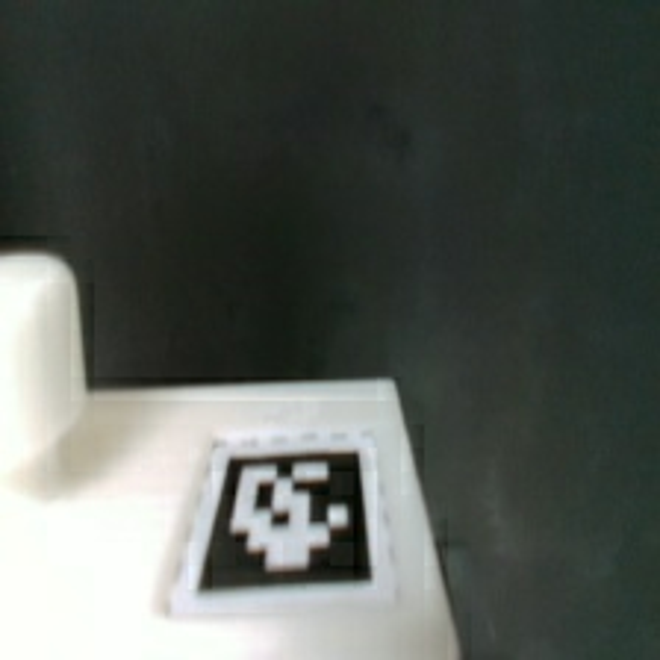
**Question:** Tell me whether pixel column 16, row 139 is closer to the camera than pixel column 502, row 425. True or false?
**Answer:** true

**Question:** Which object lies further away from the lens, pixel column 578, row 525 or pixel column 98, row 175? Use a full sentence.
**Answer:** Of pixel column 578, row 525 and pixel column 98, row 175, the one with the larger depth is pixel column 578, row 525.

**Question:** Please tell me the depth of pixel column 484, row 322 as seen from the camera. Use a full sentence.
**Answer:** From the look of it, pixel column 484, row 322 is 13.9cm from the camera.

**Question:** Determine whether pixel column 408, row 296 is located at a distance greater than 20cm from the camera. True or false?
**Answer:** false

